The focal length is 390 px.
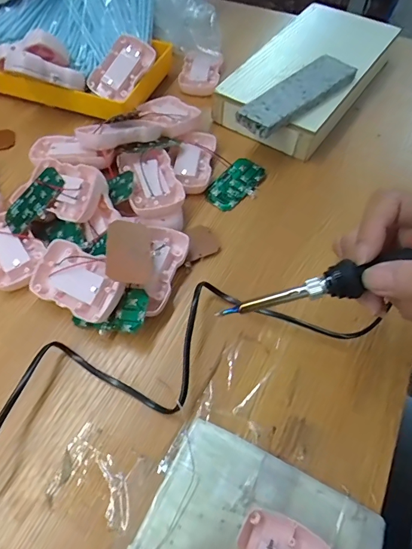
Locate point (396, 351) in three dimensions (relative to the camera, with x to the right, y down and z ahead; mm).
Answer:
(158, 63, 335)

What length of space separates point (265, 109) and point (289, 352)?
0.258 metres

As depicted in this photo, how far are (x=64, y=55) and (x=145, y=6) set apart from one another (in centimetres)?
14.6

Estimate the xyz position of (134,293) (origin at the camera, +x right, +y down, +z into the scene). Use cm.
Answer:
(-6.2, 1.6, 33.0)

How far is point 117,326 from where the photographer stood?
32.2 centimetres

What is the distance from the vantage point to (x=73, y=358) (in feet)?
1.062

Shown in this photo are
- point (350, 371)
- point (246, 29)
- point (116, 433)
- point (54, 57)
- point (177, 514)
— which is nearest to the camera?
point (177, 514)

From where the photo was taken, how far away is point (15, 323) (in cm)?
34.0

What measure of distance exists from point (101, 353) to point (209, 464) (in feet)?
0.405

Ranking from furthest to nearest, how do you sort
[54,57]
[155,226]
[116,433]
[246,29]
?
[246,29]
[54,57]
[155,226]
[116,433]

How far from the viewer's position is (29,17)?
1.578ft

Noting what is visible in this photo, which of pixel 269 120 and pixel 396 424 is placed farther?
pixel 269 120

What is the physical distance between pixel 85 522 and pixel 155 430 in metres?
0.073

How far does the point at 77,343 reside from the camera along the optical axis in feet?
1.084

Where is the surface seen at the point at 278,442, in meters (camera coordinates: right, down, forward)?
(0.053, 0.124, 0.296)

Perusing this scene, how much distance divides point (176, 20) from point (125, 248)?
40.6 cm

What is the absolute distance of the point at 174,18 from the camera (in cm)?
54.2

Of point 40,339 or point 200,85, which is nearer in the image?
point 40,339

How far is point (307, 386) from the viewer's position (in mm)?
322

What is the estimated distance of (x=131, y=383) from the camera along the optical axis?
12.35 inches

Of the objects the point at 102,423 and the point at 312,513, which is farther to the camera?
the point at 102,423

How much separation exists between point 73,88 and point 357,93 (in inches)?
16.22

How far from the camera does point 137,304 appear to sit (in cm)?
32.4
